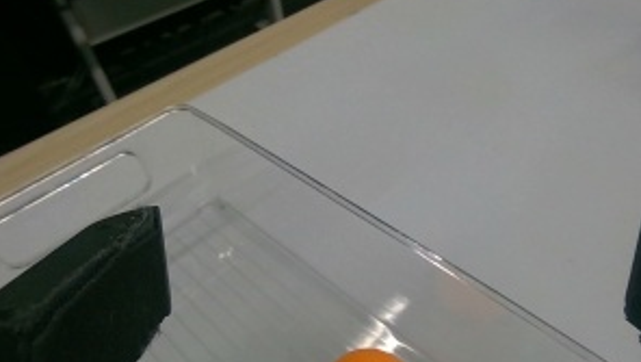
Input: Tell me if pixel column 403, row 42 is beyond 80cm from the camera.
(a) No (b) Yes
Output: (a)
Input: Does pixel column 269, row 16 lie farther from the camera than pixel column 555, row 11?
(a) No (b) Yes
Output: (b)
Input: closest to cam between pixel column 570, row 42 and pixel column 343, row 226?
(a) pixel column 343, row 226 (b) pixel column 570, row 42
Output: (a)
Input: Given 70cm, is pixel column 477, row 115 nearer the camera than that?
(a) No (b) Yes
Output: (b)
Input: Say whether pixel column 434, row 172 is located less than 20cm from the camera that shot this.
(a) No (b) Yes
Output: (a)
